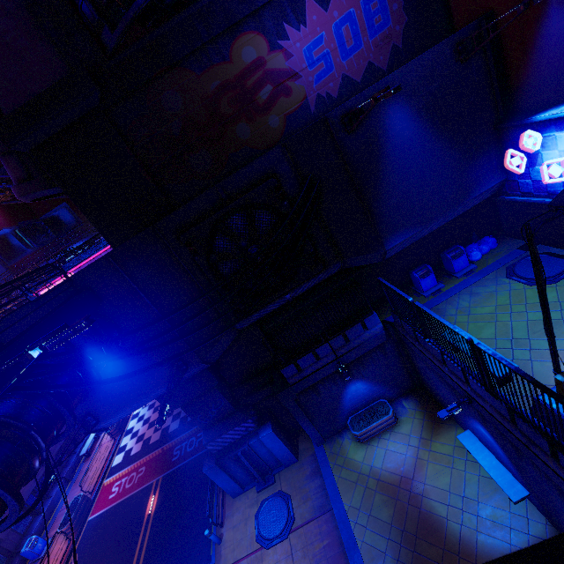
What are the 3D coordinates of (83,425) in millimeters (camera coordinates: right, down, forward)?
(-8203, 5911, 11641)

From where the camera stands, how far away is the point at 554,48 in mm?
8195

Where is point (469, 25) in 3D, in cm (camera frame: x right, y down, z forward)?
(602, -826, 907)

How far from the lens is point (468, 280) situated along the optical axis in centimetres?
1277

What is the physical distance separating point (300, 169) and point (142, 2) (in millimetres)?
7299

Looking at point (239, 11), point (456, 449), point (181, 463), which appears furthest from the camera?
point (181, 463)

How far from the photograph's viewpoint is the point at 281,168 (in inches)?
430

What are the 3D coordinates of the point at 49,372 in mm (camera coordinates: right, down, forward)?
(-5230, 2034, 6352)

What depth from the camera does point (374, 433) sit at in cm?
1344

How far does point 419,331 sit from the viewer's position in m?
10.4

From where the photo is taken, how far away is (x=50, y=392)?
6711 mm

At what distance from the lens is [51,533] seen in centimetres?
1980

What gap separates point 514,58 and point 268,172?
888cm

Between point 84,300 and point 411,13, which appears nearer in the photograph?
point 84,300

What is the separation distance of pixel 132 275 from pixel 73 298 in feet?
6.10

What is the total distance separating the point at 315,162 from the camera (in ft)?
34.2

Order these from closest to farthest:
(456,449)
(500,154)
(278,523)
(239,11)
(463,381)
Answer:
(463,381), (239,11), (500,154), (456,449), (278,523)

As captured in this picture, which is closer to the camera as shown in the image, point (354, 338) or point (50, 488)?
point (354, 338)

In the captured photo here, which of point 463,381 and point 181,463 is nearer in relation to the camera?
point 463,381

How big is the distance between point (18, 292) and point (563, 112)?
41.1 metres

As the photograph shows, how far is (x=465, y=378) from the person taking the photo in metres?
8.66

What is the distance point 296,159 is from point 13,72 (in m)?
11.5

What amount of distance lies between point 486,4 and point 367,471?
18.0 metres
